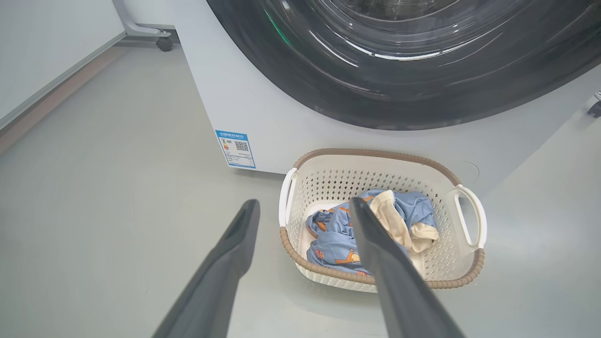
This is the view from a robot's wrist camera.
Quick one: depth of the brownish skirting strip in millimetres? Tell me briefly.
The depth is 676 millimetres.
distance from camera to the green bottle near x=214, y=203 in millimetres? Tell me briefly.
The camera can't see the green bottle from here.
The blue label sticker further away than the spot at pixel x=413, y=236?
yes
Estimate, in the real 3D scene, the distance from the spot at pixel x=80, y=91 to the floor near x=93, y=188. In millimetres, please. Tell me briefly.
They're about 447 millimetres apart.
How far does the camera sit from the basket near x=375, y=156 in millimetres? Tell me briefly.
I'd estimate 380 millimetres.
